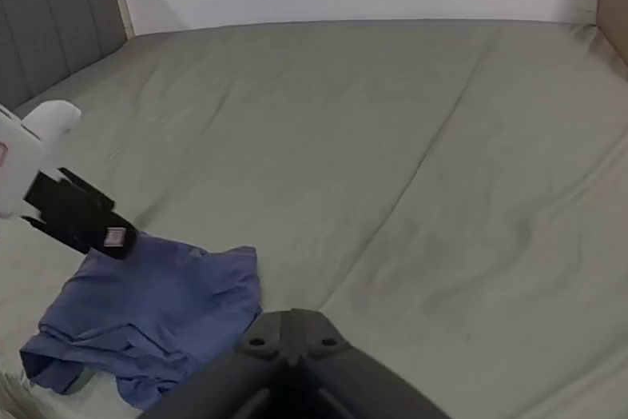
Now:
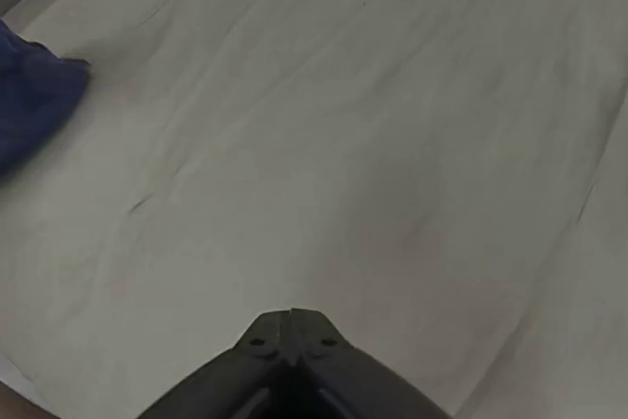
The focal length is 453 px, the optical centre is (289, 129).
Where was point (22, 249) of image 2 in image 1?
[11, 313]
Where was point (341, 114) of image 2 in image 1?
[216, 243]
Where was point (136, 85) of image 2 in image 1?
hidden
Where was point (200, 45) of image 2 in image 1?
[131, 197]
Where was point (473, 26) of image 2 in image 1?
[298, 195]
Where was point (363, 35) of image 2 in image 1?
[233, 199]
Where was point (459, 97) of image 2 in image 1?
[282, 235]
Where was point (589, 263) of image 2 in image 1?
[339, 312]
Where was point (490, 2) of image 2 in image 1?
[312, 180]
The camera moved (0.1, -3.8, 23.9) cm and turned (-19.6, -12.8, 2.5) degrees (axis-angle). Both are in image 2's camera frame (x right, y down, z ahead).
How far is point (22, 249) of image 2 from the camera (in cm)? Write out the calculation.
Match in image 1: (11, 313)
Lens distortion: too large to triangulate
Estimated depth ≈ 30.9 cm
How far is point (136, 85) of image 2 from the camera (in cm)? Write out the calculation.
Match in image 1: hidden, so can't triangulate
Estimated depth ≈ 41.3 cm
